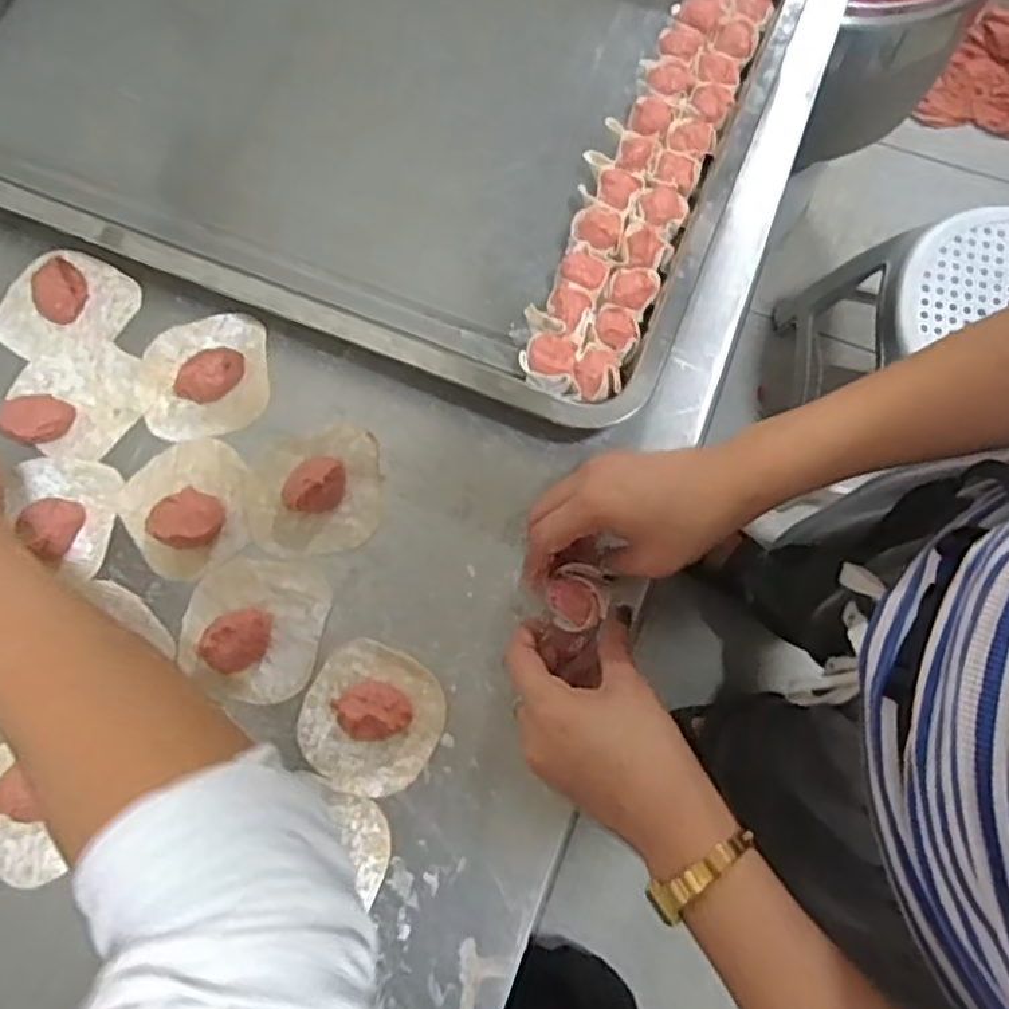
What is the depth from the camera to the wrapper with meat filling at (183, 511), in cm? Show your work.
Edge pixels: (185, 443), (185, 581)
Actual size across the line of sight ≈ 8.2 cm
Apparent size = 581 - 443 = 138 px
Focal length ≈ 800 px
Depth = focal length × actual size / apparent size = 800 × 8.2 / 138 = 47.5 cm
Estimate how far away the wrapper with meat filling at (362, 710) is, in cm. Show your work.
Edge pixels: (406, 654), (335, 789)
Actual size across the line of sight ≈ 8.4 cm
Apparent size = √((406 - 335)² + (789 - 654)²) = 153 px
Depth = focal length × actual size / apparent size = 800 × 8.4 / 153 = 43.9 cm
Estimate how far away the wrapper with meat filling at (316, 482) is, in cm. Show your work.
Edge pixels: (250, 491), (383, 490)
Actual size across the line of sight ≈ 7.9 cm
Apparent size = √((383 - 250)² + (491 - 490)²) = 133 px
Depth = focal length × actual size / apparent size = 800 × 7.9 / 133 = 47.5 cm
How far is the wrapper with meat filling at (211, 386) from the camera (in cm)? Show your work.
Edge pixels: (137, 380), (270, 381)
Actual size across the line of sight ≈ 8.3 cm
Apparent size = √((270 - 137)² + (381 - 380)²) = 133 px
Depth = focal length × actual size / apparent size = 800 × 8.3 / 133 = 49.9 cm
